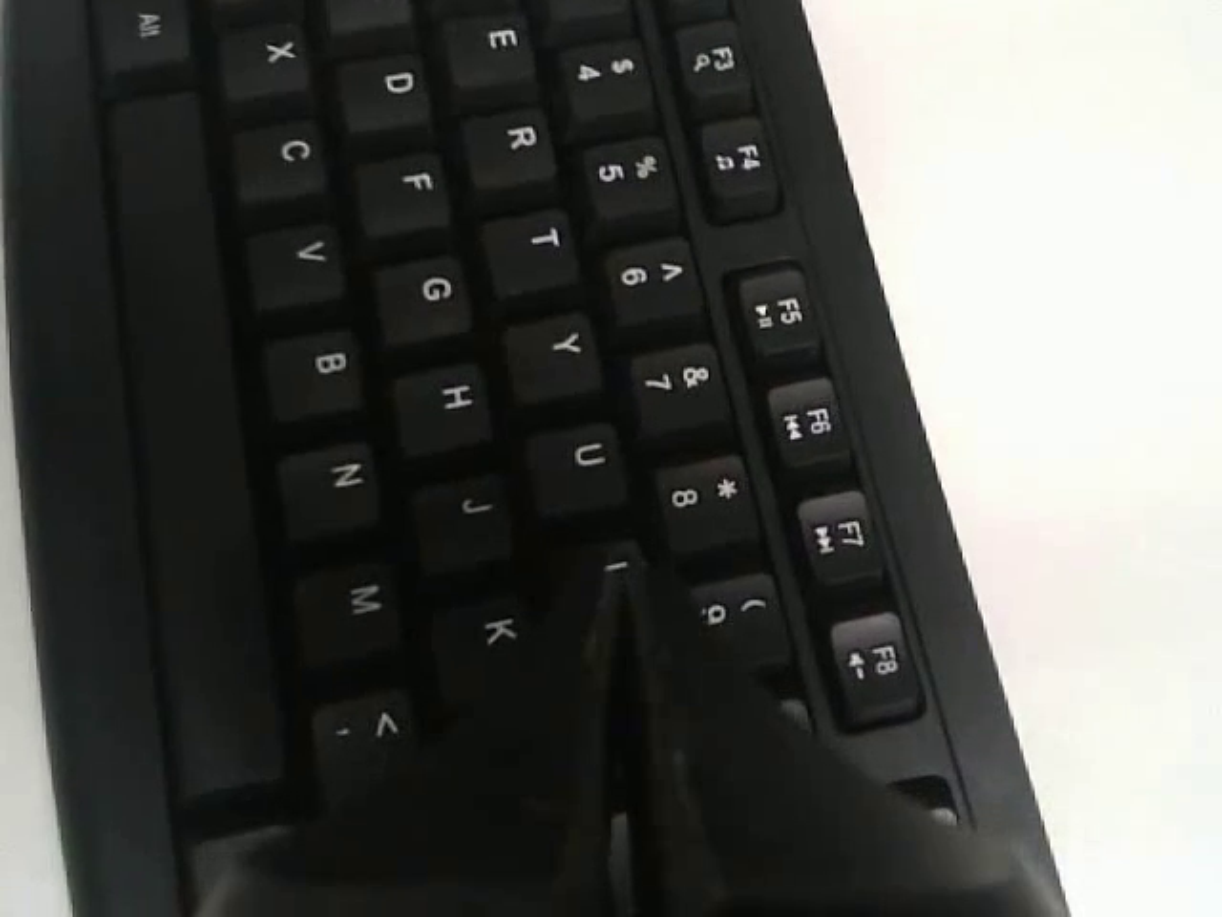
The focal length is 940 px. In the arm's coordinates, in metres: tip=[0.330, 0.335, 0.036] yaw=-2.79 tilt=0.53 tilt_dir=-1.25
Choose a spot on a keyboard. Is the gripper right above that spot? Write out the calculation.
Keyboard: at (417, 306)
Going straight down, the gripper lands at: (614, 668)
Gap right in the picture ≈ -0.033 m
Gap up in the picture ≈ 0.057 m
Picture right, in the arm's axes = (cos(yaw), sin(yaw)) = (cos(-2.79), sin(-2.79)) = (-0.939, -0.344)
Picture up, in the arm's axes = (-sin(yaw), cos(yaw)) = (0.344, -0.939)
Move = gap right × picture right + gap up × picture up = -0.033 × (-0.939, -0.344) + 0.057 × (0.344, -0.939) = (0.051, -0.042) m
Target = tip + move = (0.330, 0.335) + (0.051, -0.042) = (0.381, 0.293) m
Distance to move = √(0.051² + (-0.042)²) = 0.066 m
Lined up (within 0.02 m)? 0.066 ≥ 0.02, so no
